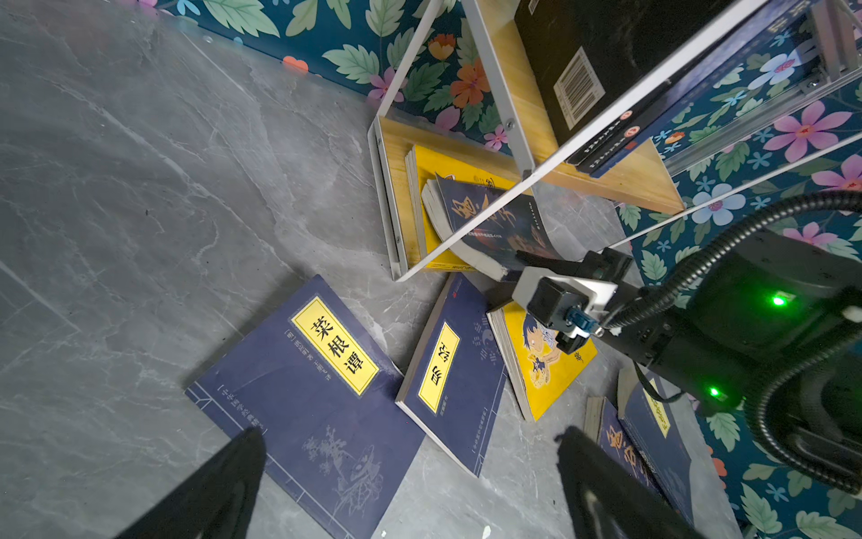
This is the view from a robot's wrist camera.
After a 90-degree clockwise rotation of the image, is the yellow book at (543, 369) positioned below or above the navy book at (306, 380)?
below
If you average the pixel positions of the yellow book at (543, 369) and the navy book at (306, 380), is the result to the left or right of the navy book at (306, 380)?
right
